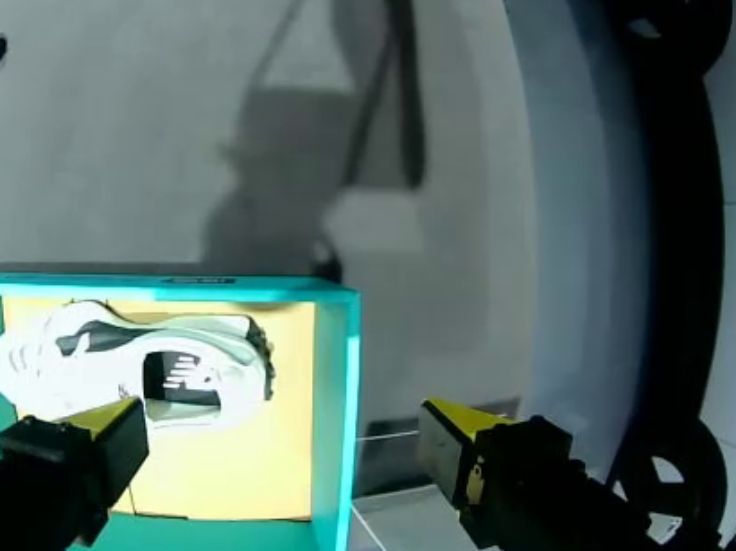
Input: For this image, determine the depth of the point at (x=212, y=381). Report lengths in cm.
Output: 29.8 cm
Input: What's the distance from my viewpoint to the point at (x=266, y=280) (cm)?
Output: 30.6 cm
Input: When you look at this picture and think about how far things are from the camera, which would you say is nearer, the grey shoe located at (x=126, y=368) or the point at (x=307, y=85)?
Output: The grey shoe located at (x=126, y=368)
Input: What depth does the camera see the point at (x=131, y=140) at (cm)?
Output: 30.9 cm
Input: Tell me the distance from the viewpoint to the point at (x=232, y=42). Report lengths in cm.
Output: 33.1 cm
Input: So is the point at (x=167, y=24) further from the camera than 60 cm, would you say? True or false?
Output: False
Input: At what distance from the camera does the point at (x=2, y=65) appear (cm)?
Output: 24.2 cm
